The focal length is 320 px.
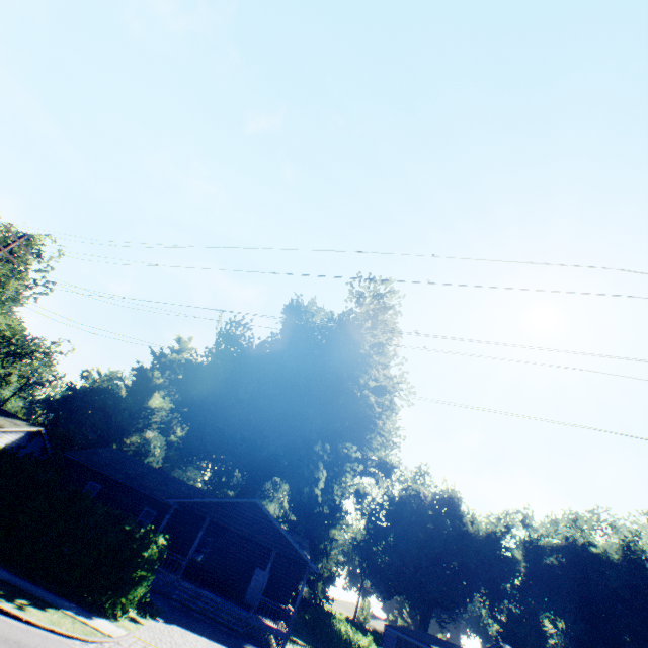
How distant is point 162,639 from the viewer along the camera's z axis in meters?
12.7

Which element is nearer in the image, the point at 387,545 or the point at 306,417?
the point at 306,417

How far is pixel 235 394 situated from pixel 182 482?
1034 centimetres

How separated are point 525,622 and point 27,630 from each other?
7806 centimetres

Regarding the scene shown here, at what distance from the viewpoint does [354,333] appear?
93.0 feet

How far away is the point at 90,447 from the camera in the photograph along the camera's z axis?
3756 centimetres

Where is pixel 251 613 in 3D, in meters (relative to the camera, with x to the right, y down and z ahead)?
(-4.41, 17.61, 19.73)

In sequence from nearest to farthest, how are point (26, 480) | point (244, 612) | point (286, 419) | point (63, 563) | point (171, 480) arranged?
point (63, 563)
point (26, 480)
point (244, 612)
point (286, 419)
point (171, 480)

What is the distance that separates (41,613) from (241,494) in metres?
26.2

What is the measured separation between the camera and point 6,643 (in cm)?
771

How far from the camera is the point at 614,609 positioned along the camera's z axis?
118 ft

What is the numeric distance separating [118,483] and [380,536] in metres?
39.6

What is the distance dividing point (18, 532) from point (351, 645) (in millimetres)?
22966

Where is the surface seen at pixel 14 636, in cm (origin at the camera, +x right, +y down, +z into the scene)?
(-779, 786, 816)

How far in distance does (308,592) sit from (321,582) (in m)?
1.46

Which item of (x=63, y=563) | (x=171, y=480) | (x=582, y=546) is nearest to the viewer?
(x=63, y=563)

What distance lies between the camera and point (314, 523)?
1325 inches

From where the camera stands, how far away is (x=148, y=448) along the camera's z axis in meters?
56.5

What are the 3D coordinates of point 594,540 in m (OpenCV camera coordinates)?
(29.96, 23.91, 35.84)

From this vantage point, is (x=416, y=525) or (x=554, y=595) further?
(x=416, y=525)

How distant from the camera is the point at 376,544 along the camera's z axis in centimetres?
5028

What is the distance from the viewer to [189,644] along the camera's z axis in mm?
13594

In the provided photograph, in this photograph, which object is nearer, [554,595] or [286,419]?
[286,419]
